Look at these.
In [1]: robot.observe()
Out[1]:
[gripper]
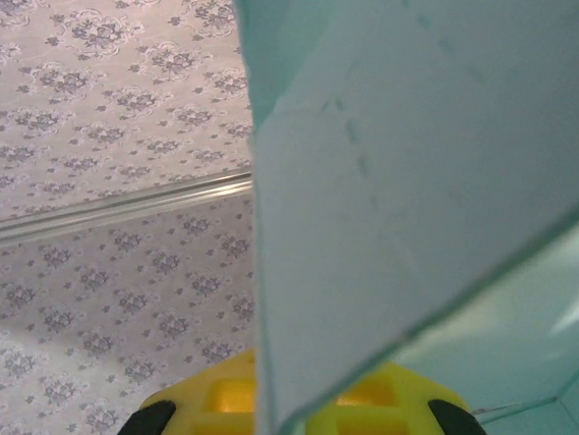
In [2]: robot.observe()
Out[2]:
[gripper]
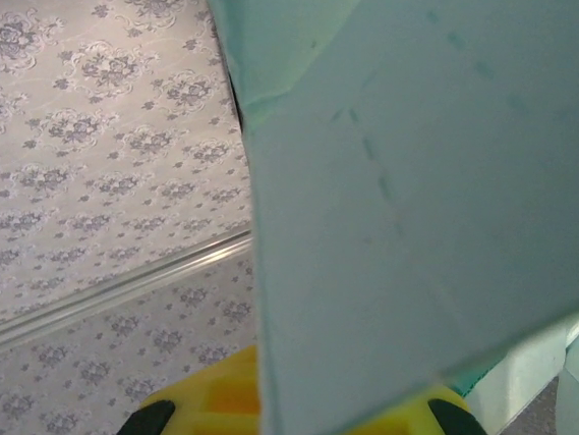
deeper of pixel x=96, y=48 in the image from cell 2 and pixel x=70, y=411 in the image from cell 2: Pixel x=70, y=411 in the image from cell 2
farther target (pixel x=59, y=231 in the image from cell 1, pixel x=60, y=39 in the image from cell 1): Pixel x=59, y=231 in the image from cell 1
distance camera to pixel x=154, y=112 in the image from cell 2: 455 millimetres
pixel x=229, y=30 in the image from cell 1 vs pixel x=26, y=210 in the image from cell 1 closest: Pixel x=229, y=30 in the image from cell 1
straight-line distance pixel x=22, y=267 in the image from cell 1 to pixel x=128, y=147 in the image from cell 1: 332 millimetres
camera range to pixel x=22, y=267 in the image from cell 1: 733 millimetres
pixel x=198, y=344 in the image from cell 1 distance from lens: 680 millimetres
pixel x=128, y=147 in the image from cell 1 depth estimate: 617 millimetres
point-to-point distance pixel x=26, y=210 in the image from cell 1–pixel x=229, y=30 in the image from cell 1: 520 millimetres
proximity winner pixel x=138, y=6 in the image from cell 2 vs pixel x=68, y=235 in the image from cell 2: Pixel x=138, y=6 in the image from cell 2
